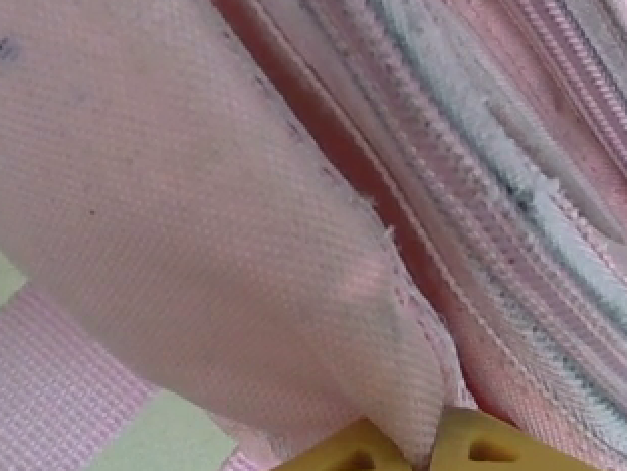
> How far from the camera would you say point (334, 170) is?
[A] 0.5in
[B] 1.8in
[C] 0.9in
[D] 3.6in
D
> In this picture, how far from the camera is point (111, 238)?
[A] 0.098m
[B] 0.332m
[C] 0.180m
A
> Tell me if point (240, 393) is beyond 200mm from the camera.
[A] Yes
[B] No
B
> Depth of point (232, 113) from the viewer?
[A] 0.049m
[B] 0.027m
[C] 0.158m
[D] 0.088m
D
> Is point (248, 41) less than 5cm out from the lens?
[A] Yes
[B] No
B
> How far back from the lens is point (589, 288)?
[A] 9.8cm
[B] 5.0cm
A
